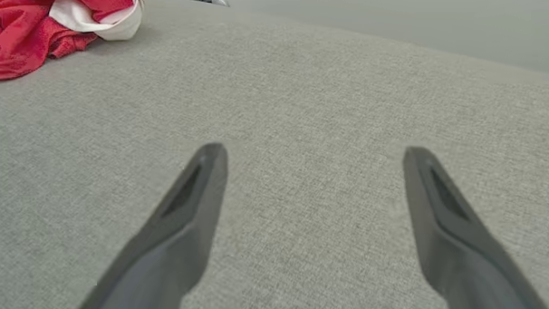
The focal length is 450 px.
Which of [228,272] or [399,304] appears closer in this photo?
[399,304]

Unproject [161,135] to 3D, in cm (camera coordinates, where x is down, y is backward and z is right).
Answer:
(-1.3, -31.4, -7.8)

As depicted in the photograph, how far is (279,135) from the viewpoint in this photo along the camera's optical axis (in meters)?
0.301

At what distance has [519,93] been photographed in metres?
0.329

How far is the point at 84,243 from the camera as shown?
250 mm

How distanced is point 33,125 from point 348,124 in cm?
23.5

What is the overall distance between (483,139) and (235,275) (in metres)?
0.179

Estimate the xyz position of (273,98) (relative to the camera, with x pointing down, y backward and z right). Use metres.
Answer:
(-0.043, -0.339, -0.001)

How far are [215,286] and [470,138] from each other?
0.184 metres

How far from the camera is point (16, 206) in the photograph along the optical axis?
27.9cm

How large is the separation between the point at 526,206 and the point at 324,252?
11.4 cm

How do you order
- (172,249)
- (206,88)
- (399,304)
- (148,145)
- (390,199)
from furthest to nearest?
(206,88)
(148,145)
(390,199)
(399,304)
(172,249)

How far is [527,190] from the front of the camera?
0.804ft

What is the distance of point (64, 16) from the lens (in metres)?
0.422

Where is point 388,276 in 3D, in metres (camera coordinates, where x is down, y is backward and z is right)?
(0.058, -0.212, 0.054)

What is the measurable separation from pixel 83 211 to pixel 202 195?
7.96 inches

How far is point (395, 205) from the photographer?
9.61 inches

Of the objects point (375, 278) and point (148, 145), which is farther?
point (148, 145)

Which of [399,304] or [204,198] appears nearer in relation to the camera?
[204,198]

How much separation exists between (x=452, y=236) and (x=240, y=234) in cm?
17.1

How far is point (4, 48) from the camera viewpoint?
0.390m

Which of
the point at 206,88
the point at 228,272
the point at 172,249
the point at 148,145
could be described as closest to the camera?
the point at 172,249

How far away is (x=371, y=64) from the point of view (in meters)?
0.377
